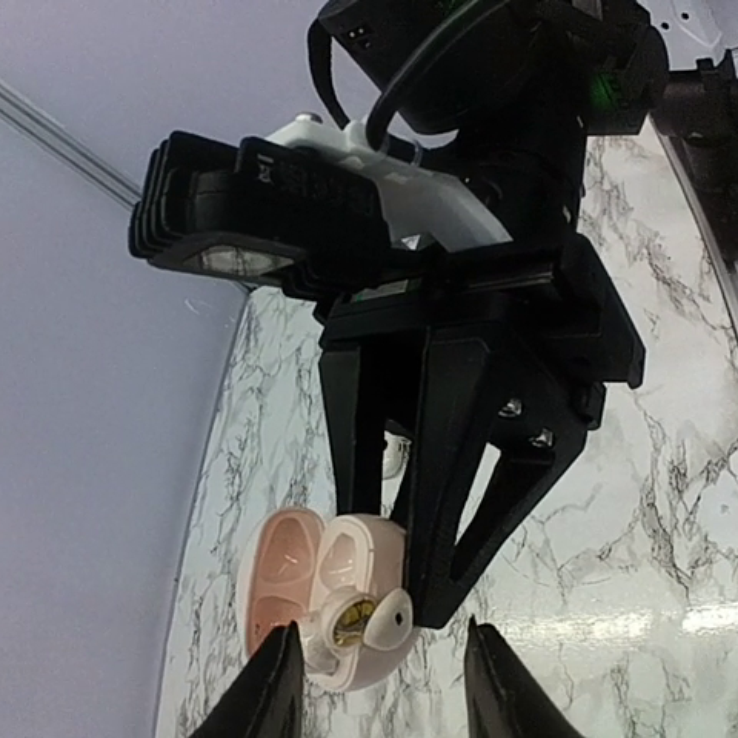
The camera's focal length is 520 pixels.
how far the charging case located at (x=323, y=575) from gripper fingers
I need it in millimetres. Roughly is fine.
41 mm
